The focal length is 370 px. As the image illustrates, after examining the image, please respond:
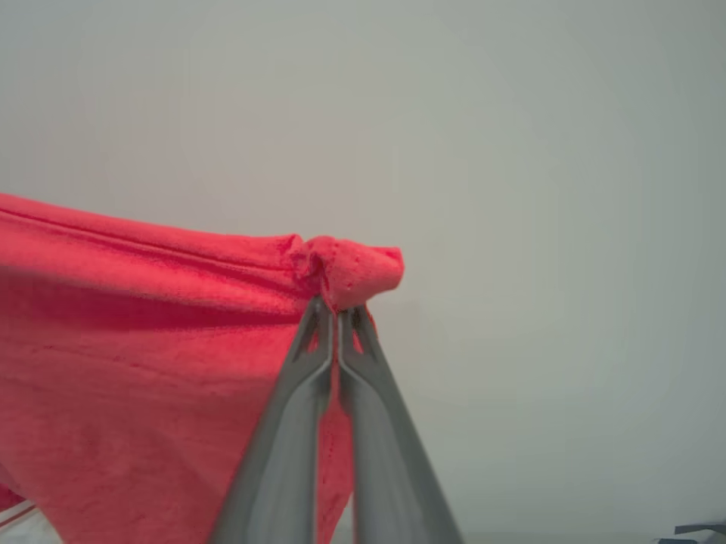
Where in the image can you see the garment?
(88, 332)

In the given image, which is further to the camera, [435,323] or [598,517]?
[598,517]

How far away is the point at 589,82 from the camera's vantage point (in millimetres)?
223

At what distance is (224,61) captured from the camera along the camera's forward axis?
0.210 m

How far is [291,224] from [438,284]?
117mm

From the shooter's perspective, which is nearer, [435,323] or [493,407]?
[435,323]

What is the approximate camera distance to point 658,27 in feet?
0.693

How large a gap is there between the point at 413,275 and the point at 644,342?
0.195m

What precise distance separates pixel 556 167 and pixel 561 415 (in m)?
0.226

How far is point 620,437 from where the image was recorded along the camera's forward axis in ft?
1.192

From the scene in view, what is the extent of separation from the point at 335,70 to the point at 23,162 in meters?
0.227

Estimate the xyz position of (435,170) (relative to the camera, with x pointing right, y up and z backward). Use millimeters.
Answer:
(46, 65, -244)

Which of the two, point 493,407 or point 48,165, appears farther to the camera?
point 493,407

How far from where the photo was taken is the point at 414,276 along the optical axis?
281 millimetres

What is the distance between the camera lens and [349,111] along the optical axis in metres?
0.226

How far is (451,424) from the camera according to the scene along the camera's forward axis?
352 millimetres

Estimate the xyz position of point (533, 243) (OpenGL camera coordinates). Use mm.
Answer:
(117, 20, -270)

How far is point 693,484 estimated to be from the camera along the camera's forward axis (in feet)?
1.321
